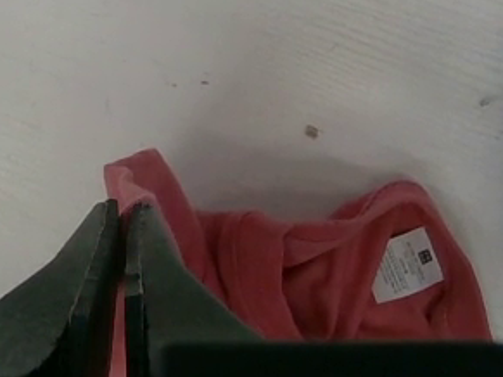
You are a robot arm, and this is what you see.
is the neck label at 407,265 thinner than 0.6 in across
(Y/N) N
how far away is the neck label at 407,265 from the camera in this shot
(in inches) Number only. 11.8
